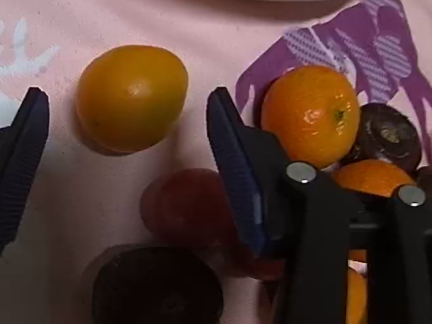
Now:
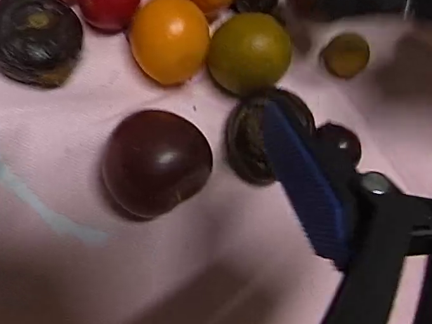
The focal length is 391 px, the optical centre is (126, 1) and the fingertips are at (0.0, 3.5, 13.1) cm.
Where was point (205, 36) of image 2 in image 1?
[361, 313]
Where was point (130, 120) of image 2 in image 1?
out of view
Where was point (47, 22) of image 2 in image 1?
[183, 308]
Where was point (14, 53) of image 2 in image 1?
out of view
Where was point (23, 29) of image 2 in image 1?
[154, 320]
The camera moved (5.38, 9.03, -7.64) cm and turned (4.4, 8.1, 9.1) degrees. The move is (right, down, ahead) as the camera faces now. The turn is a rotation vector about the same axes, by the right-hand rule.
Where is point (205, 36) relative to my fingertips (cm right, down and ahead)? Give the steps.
In image 1: (361, 313)
Lens distortion: too large to triangulate
Depth by eye ≈ 16.6 cm
Right of the camera = (x - centre x) · depth / focal length = (205 - 126) · 16.6 / 391 = 3.4 cm
Down from the camera = (y - centre y) · depth / focal length = (36 - 1) · 16.6 / 391 = 1.5 cm
Offset = (right, down, depth) - fingertips = (3.4, 1.5, 16.6) - (0.0, 3.5, 13.1) = (3.4, -2.0, 3.5) cm
Between the fingers? no
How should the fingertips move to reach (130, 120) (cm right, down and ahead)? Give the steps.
In image 1: out of view, so can't triangulate
Depth by eye ≈ 13.1 cm
Right of the camera = (x - centre x) · depth / focal length = (130 - 126) · 13.1 / 391 = 0.1 cm
Down from the camera = (y - centre y) · depth / focal length = (120 - 1) · 13.1 / 391 = 4.0 cm
Offset = (right, down, depth) - fingertips = (0.1, 4.0, 13.1) - (0.0, 3.5, 13.1) = (0.1, 0.5, 0.0) cm
Between the fingers? yes
